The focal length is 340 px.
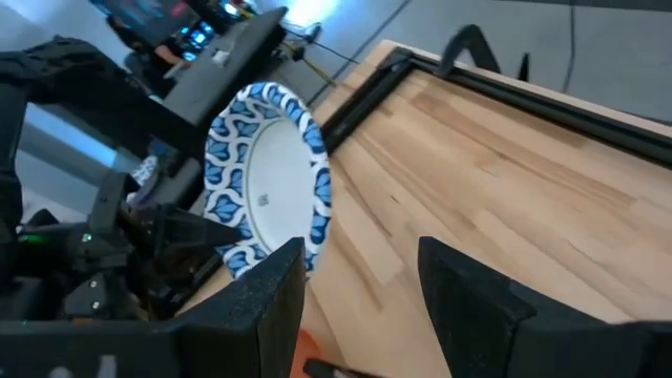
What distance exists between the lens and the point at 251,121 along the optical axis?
328mm

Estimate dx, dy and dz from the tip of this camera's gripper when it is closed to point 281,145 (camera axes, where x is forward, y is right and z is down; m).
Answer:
(0.207, -0.058, -0.061)

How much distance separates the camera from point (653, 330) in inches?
1.45

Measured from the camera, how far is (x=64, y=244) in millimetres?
313

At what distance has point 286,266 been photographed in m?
0.082

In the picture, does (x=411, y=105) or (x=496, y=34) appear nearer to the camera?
(x=411, y=105)

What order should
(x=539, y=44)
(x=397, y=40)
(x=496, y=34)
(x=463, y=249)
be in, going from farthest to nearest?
(x=397, y=40) → (x=496, y=34) → (x=539, y=44) → (x=463, y=249)

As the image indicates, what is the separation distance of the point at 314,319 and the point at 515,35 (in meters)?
1.837

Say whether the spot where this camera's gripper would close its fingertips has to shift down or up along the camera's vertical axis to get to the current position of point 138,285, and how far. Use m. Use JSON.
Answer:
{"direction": "down", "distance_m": 0.072}

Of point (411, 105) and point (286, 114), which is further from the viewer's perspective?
point (411, 105)

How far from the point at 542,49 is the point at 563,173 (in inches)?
59.49

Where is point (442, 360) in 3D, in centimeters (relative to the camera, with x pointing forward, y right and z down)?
(35.1, 11.3, 17.5)

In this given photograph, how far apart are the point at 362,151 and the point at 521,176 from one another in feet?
0.932

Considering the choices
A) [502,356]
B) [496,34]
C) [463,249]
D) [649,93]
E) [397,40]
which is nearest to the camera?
[502,356]

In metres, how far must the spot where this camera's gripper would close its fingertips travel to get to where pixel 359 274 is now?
0.384

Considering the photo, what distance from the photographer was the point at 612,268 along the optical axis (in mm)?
303

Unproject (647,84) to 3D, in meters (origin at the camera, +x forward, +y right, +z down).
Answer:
(1.176, 1.090, -0.371)

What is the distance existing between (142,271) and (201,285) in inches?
17.01

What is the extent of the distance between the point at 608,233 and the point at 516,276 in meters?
0.091

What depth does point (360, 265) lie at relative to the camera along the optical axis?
19.18 inches

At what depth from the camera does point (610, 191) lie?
336mm

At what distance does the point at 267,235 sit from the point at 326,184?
13.4cm

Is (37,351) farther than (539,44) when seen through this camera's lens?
No

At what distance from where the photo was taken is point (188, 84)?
48.27 inches

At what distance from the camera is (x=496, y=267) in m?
0.368

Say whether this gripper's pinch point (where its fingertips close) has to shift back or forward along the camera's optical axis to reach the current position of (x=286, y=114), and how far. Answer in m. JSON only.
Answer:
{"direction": "forward", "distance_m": 0.172}

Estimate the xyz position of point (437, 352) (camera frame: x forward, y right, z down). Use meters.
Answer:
(0.359, 0.110, 0.170)
